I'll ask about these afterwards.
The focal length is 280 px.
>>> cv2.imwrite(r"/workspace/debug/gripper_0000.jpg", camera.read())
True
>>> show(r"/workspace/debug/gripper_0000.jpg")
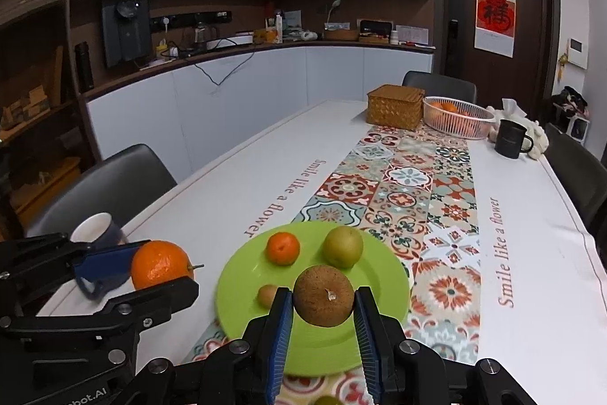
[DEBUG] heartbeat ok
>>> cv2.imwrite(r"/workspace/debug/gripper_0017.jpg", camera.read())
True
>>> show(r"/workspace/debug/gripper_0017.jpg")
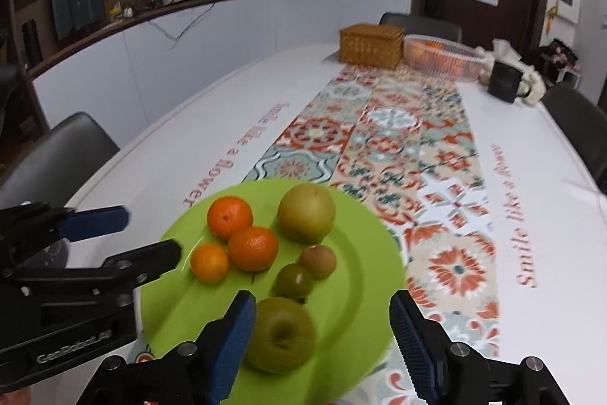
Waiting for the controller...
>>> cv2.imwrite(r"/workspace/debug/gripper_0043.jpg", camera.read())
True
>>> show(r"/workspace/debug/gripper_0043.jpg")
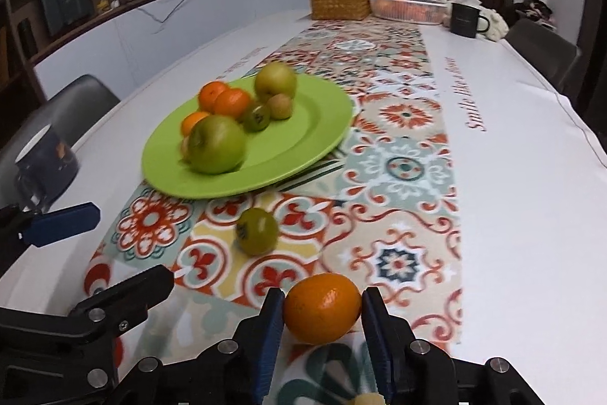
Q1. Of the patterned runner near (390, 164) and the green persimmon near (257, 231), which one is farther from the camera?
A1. the patterned runner

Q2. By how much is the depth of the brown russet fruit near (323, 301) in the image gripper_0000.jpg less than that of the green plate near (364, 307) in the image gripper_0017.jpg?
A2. 8.7 centimetres

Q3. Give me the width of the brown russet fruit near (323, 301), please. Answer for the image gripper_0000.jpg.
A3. 2.6 centimetres

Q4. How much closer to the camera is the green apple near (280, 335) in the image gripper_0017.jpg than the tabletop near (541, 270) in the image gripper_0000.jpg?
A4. 16.7 centimetres

